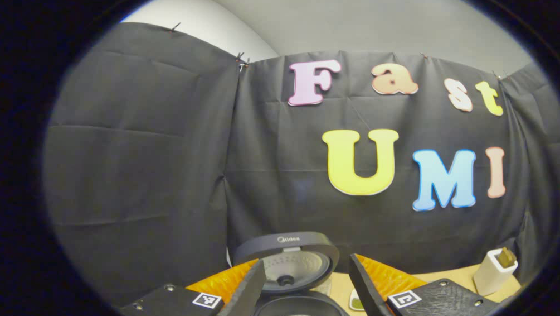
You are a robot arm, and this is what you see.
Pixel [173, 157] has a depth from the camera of 0.74 m.
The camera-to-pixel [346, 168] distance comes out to 0.76 m.
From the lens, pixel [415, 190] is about 0.61 m away.
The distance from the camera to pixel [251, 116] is 1.01 m.
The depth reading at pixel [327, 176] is 0.80 m.
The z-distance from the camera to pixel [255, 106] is 1.03 m.
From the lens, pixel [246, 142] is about 0.97 m away.
